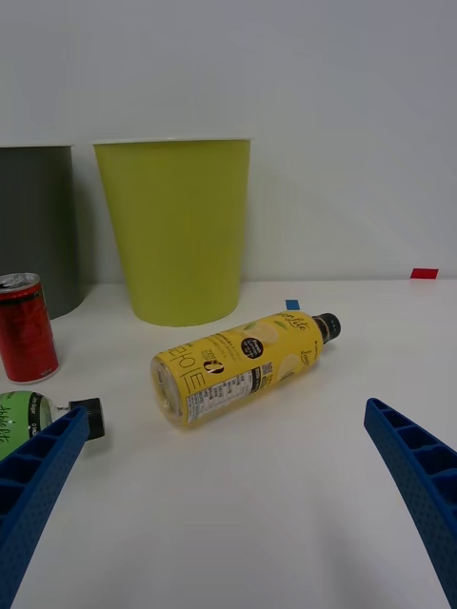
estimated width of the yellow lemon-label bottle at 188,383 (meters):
0.060
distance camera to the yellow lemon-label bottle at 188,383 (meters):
0.293
